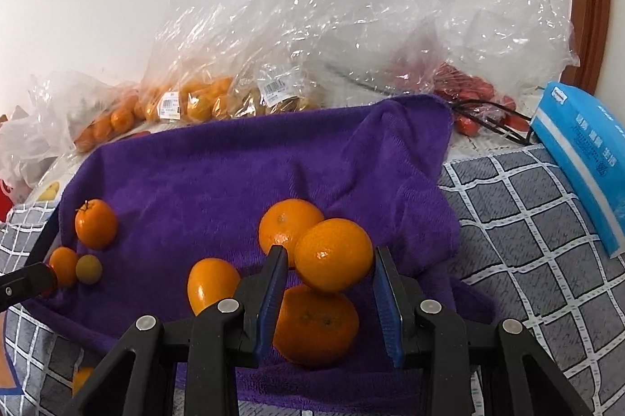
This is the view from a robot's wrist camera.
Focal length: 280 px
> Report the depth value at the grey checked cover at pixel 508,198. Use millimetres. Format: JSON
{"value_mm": 179}
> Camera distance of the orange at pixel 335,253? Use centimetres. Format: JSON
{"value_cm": 10.2}
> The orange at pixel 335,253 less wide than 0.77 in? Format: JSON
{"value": false}
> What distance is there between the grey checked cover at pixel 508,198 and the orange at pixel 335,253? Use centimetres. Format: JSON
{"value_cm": 15.5}
